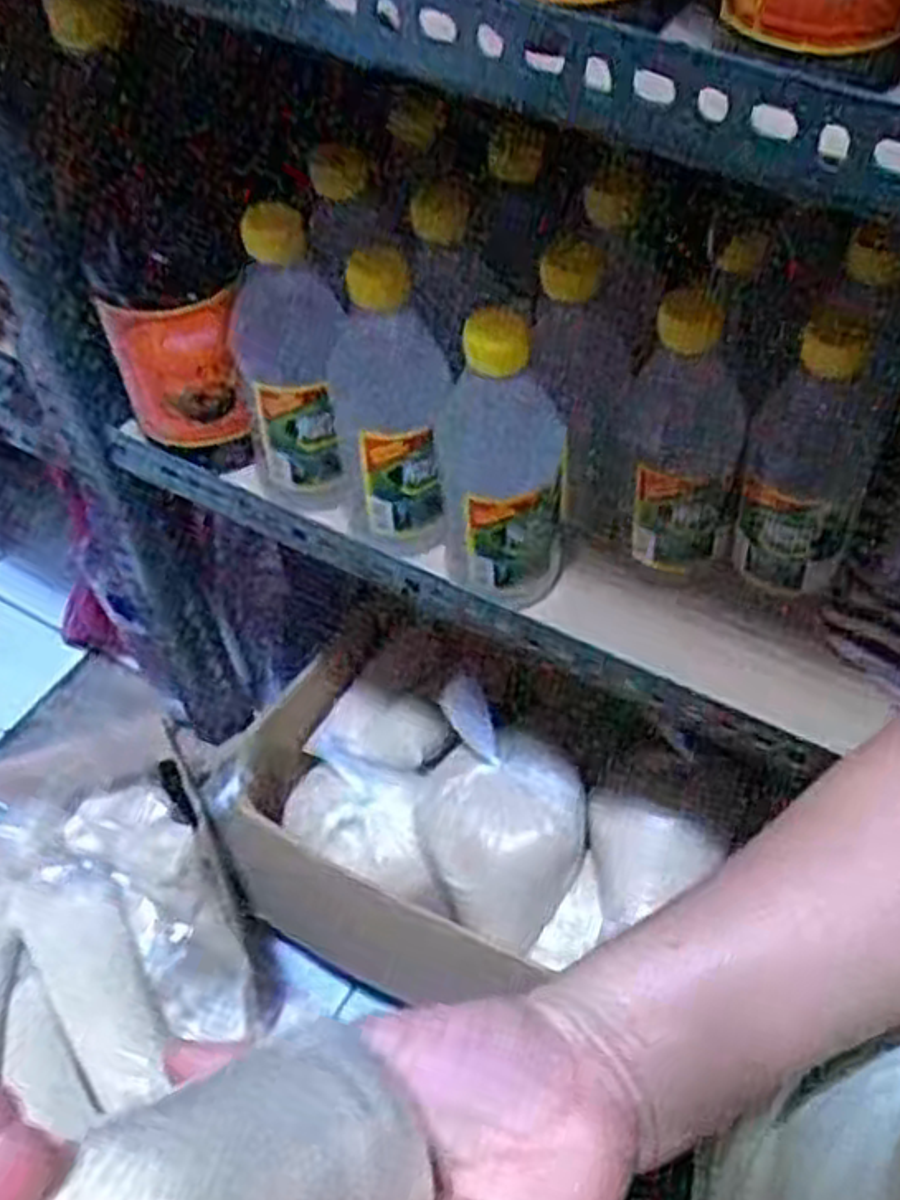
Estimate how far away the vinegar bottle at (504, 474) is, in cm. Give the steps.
Opposite edges: (503, 306), (503, 601)
True size ≈ 14.9 cm
Size in the image = 601 - 306 = 295 px
Focal length ≈ 1130 px
Distance from the camera = focal length · true size / size in the image = 1130 · 14.9 / 295 = 57.1 cm
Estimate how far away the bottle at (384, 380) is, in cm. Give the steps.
Opposite edges: (397, 248), (376, 544)
True size ≈ 15.5 cm
Size in the image = √((397 - 376)² + (544 - 248)²) = 297 px
Distance from the camera = focal length · true size / size in the image = 1130 · 15.5 / 297 = 59.0 cm
